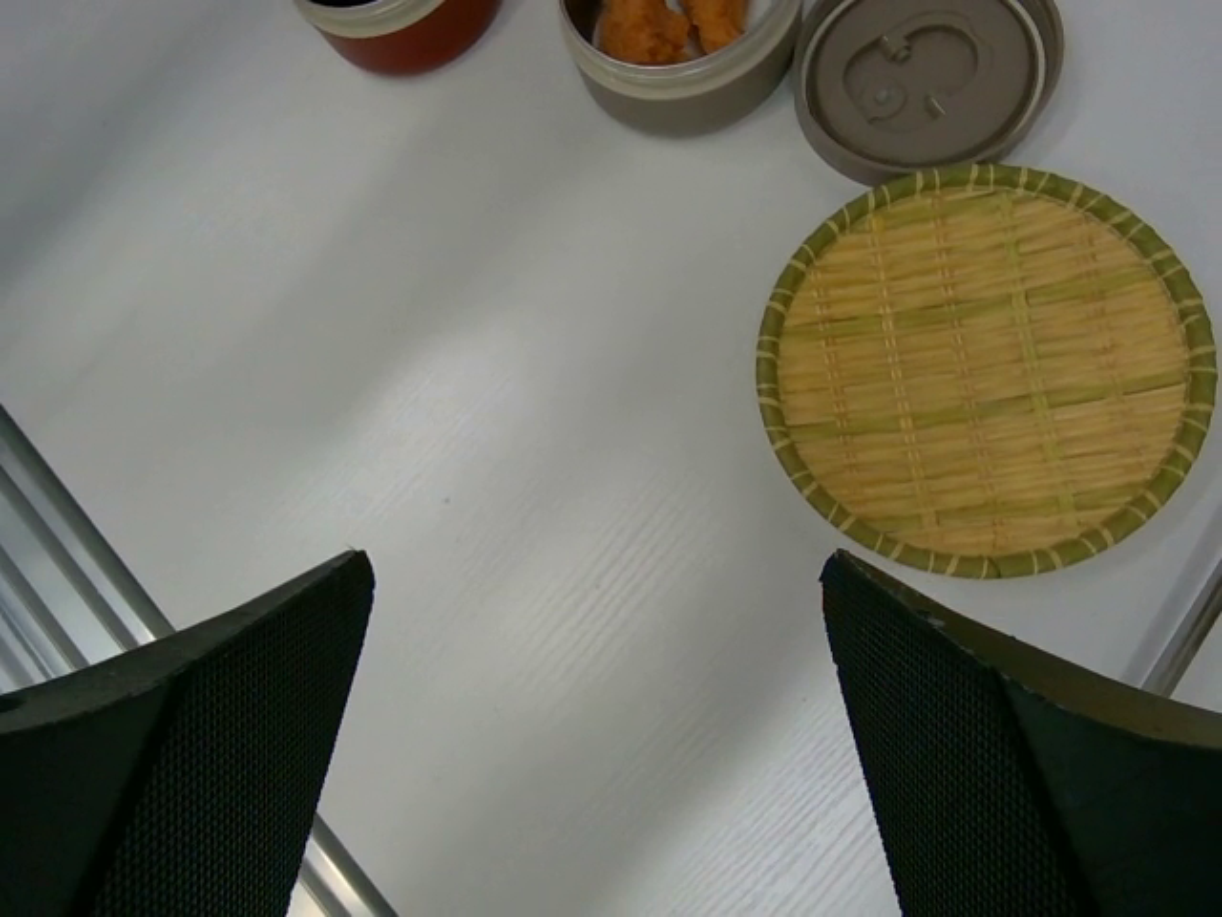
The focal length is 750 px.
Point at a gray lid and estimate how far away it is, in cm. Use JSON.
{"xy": [909, 85], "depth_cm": 35.3}
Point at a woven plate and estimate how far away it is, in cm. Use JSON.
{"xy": [986, 373], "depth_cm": 32.1}
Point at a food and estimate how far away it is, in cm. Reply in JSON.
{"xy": [638, 29], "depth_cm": 35.0}
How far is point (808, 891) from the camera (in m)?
0.313
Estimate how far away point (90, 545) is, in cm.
42.1
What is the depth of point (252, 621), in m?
0.104
